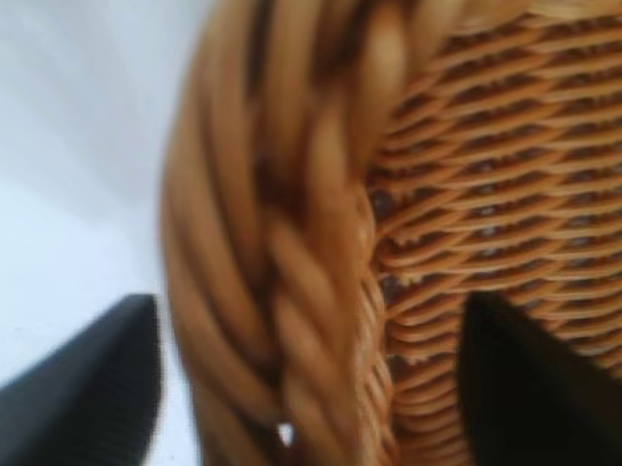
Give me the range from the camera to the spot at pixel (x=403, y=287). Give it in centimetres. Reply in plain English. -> Looking through the camera, the spot at pixel (x=403, y=287) is about 15.1 cm away.
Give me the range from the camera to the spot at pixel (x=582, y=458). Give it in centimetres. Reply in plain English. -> Looking through the camera, the spot at pixel (x=582, y=458) is about 7.7 cm away.
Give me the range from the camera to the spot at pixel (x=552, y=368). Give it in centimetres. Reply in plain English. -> Looking through the camera, the spot at pixel (x=552, y=368) is about 9.1 cm away.
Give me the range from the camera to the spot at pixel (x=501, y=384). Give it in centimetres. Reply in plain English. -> Looking through the camera, the spot at pixel (x=501, y=384) is about 10.4 cm away.
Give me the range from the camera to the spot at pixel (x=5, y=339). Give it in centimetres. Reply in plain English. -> Looking through the camera, the spot at pixel (x=5, y=339) is about 15.3 cm away.
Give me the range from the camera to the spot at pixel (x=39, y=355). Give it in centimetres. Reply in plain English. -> Looking through the camera, the spot at pixel (x=39, y=355) is about 15.7 cm away.
